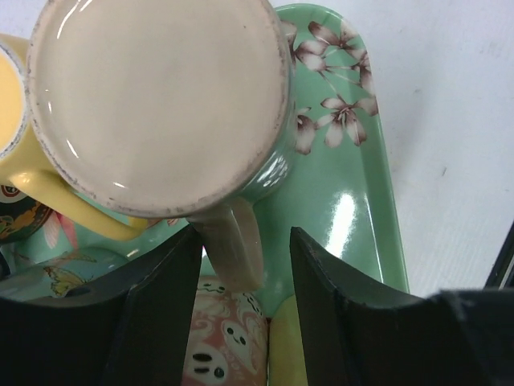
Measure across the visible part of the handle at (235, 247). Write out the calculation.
True size ≈ 2.6 cm
Edge pixels: (209, 258), (259, 238)
Size in pixels = √((259 − 209)² + (258 − 238)²) = 54 px
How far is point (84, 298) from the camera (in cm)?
6.6
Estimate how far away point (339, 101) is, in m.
0.213
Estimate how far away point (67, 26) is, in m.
0.086
